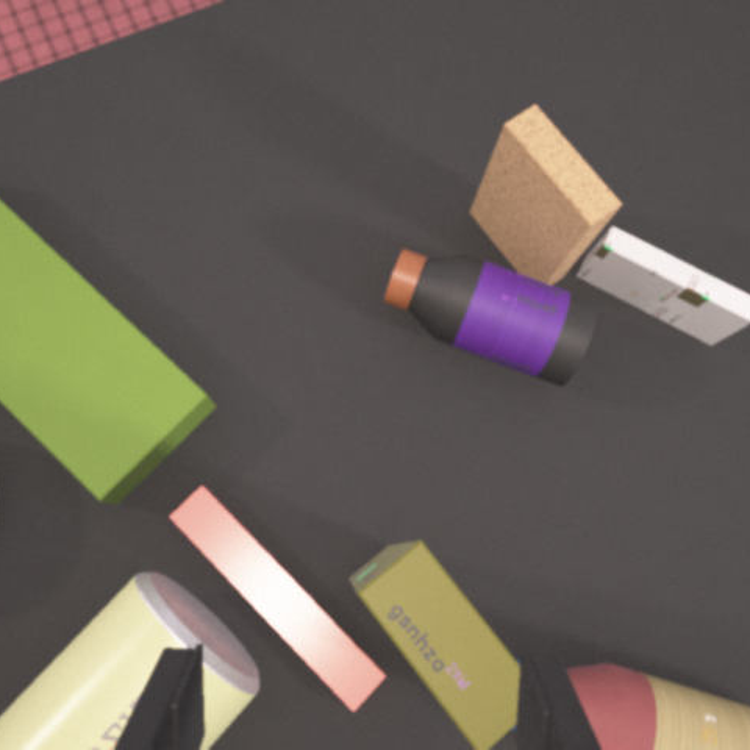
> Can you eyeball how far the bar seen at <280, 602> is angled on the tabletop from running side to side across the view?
44°
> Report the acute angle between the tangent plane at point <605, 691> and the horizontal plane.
45°
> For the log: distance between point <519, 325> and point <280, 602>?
7 inches
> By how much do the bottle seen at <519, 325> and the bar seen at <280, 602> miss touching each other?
5 inches
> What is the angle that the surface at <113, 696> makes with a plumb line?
83°
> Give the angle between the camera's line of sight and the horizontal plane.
75°
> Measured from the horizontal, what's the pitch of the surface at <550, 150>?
0°
